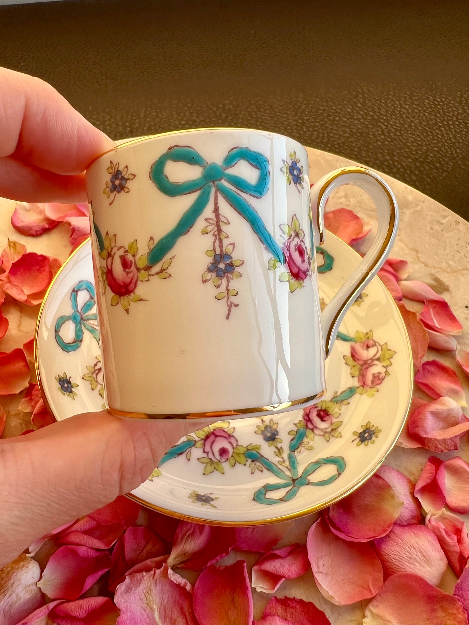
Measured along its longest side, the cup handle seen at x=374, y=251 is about 48 mm.
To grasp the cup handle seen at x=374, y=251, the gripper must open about 19 mm.
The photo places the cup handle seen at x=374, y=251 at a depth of 167 mm.
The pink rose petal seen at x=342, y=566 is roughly 23 mm across.
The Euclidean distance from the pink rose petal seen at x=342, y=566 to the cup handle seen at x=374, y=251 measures 81 mm.
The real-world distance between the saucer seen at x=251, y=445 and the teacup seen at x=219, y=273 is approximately 67 mm.
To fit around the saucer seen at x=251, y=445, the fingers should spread 103 mm.
